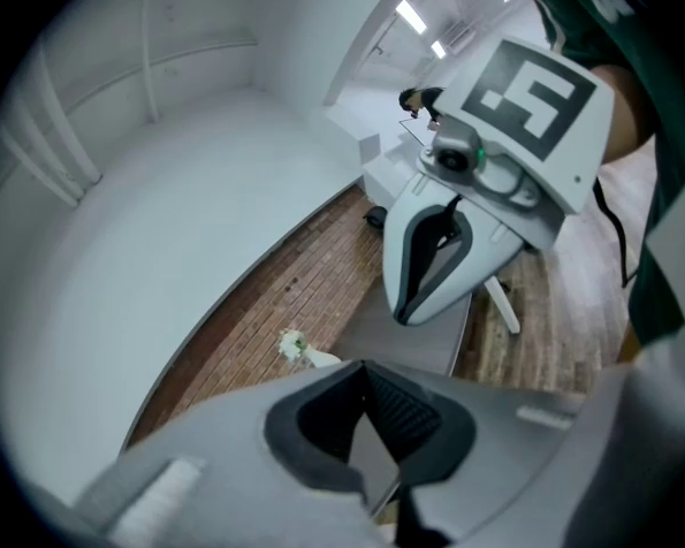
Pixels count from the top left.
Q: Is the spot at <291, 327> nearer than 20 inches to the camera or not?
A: No
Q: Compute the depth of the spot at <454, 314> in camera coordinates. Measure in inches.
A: 19.3 inches
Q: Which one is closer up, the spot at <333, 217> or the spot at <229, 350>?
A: The spot at <229, 350>
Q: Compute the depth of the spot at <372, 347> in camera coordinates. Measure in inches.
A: 29.1 inches
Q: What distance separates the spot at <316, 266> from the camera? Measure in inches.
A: 47.4 inches
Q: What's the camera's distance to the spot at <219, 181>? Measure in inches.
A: 36.1 inches
